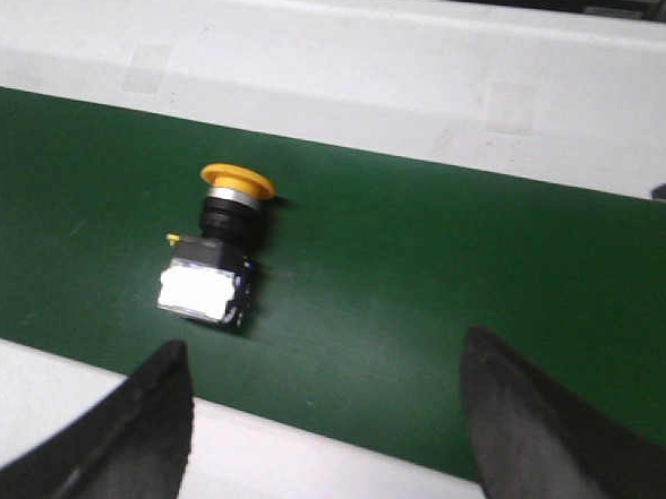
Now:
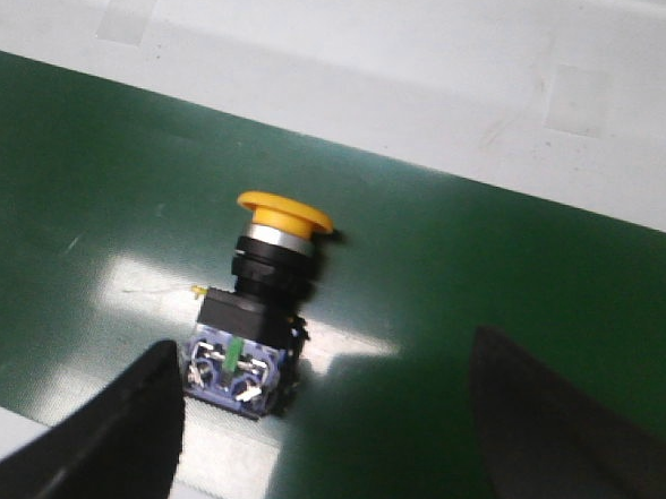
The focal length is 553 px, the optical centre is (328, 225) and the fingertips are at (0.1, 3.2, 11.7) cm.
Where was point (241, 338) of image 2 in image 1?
[206, 267]
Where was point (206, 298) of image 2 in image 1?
[179, 241]
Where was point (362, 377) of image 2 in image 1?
[301, 299]
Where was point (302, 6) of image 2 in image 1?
[287, 54]
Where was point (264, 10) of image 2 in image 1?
[256, 60]
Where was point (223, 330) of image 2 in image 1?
[192, 262]
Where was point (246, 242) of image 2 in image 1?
[208, 200]
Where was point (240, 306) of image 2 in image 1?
[205, 244]
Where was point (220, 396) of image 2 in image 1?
[189, 310]
